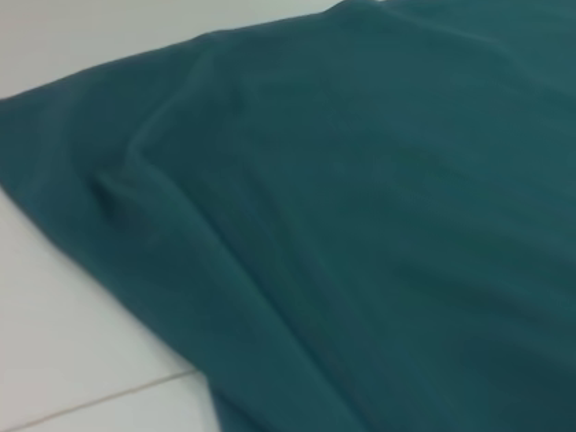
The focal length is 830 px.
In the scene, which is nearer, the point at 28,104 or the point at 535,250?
the point at 535,250

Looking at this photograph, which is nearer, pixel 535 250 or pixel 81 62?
pixel 535 250

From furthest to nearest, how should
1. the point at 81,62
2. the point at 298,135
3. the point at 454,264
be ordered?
the point at 81,62 → the point at 298,135 → the point at 454,264

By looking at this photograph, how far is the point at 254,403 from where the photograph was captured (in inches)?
14.17

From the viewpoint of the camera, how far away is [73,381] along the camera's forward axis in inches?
14.74

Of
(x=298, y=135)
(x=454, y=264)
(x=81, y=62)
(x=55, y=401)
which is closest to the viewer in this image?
(x=55, y=401)

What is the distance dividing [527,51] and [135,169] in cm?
28.8

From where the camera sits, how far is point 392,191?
471mm

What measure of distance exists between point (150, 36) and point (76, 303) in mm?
273

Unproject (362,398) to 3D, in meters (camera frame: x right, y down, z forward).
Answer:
(0.032, 0.079, 0.360)

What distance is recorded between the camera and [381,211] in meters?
0.458

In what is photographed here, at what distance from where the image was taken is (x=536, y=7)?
2.094 ft

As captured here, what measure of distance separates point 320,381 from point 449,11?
0.365 meters

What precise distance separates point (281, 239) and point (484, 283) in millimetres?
107

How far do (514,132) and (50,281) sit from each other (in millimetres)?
287

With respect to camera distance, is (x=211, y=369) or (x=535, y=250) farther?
(x=535, y=250)

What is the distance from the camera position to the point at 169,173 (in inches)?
19.10

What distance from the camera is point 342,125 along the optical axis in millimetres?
521

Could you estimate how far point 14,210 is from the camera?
468 millimetres

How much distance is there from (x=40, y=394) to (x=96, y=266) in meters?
0.079

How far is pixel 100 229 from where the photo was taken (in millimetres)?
448

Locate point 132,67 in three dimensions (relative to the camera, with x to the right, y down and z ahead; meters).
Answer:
(-0.106, -0.101, 0.574)

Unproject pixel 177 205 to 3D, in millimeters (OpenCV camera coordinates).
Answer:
(-61, -6, 463)
